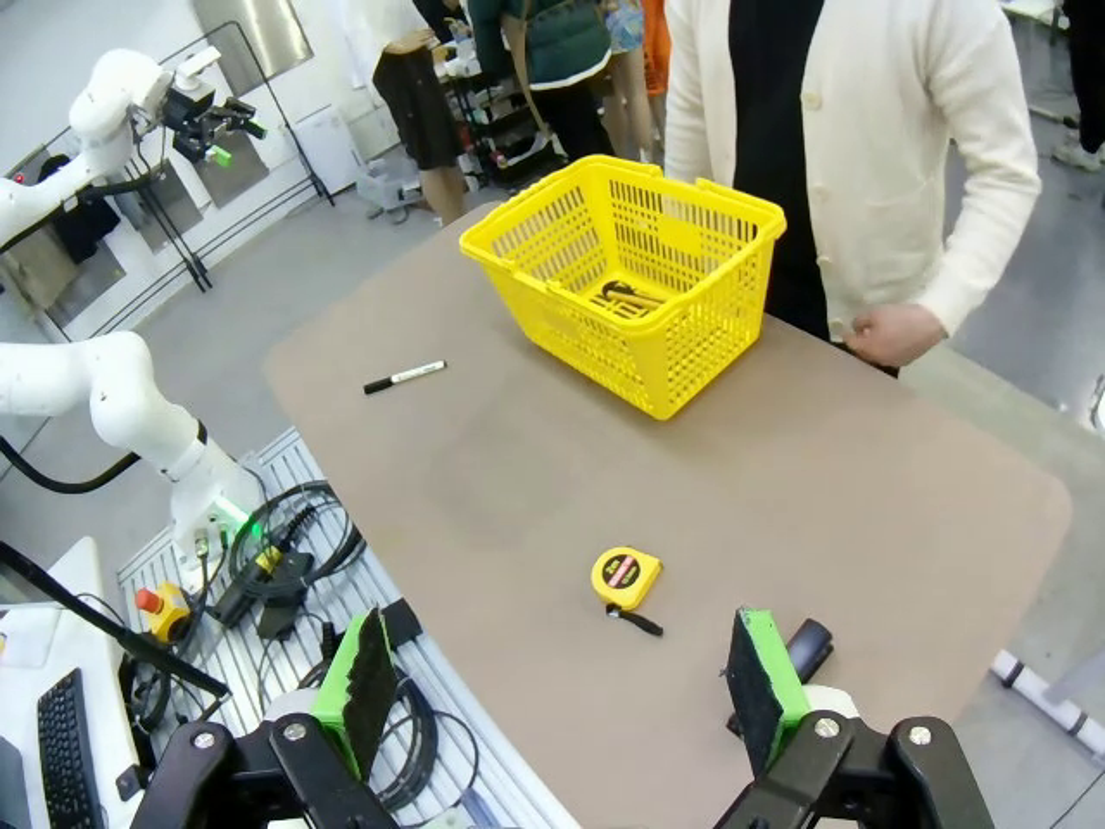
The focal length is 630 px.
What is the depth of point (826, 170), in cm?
65.4
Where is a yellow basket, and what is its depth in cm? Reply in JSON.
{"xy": [631, 272], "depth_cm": 92.9}
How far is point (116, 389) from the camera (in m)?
0.754
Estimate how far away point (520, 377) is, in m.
0.866
